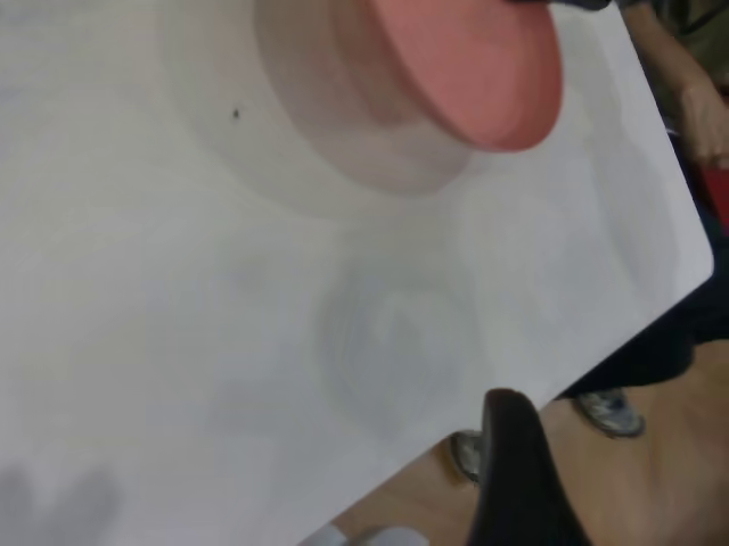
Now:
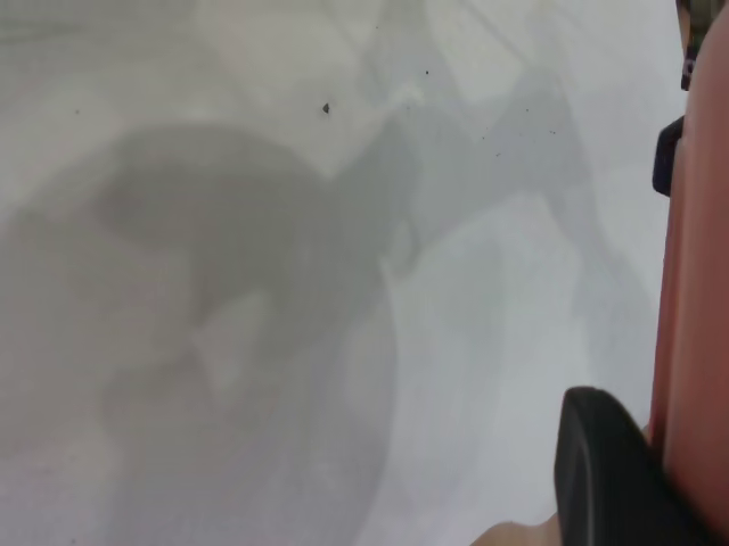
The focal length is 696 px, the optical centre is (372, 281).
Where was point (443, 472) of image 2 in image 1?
[392, 389]
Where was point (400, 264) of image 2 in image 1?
[323, 225]
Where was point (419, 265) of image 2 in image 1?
[343, 224]
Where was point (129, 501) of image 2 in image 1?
[109, 414]
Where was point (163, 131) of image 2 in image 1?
[98, 147]
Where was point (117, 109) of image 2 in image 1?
[60, 137]
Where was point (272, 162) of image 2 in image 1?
[193, 158]
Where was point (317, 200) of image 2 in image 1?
[237, 183]
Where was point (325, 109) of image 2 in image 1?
[236, 114]
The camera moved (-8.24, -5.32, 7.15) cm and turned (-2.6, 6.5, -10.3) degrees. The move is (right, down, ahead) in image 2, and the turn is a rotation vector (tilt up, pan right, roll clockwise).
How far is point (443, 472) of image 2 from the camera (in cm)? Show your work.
Same point in image 1: (392, 389)
Lens distortion: small
Corrected for the turn = (392, 389) rotated by (2.6, -6.5, 10.3) degrees = (297, 352)
Shift in x = 297 - 443 = -146 px
Pixels from centre = 297 - 372 = -75 px
Depth = (focal length · move right - pixels from centre · move ahead) / shift = (696 · (-8.24) - (-75) · 7.15) / (-146) = (-5735.04 - (-536.25)) / (-146) = -5198.79 / (-146) = 35.6 cm
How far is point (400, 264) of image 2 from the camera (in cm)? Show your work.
Same point in image 1: (323, 225)
Lens distortion: small
Corrected for the turn = (323, 225) rotated by (2.6, -6.5, 10.3) degrees = (257, 177)
Shift in x = 257 - 400 = -143 px
Pixels from centre = 257 - 372 = -115 px
Depth = (focal length · move right - pixels from centre · move ahead) / shift = (696 · (-8.24) - (-115) · 7.15) / (-143) = (-5735.04 - (-822.25)) / (-143) = -4912.79 / (-143) = 34.4 cm
